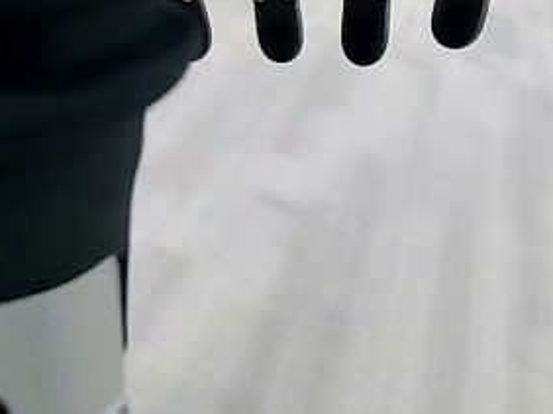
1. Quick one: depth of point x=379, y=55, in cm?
Around 16.8cm
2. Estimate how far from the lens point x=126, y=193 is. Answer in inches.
Around 2.7in
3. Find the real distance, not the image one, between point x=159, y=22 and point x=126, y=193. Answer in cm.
Around 1.9cm
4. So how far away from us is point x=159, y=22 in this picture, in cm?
Around 6.1cm
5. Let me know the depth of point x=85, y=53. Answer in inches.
Around 2.1in
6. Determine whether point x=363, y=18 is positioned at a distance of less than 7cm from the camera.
No
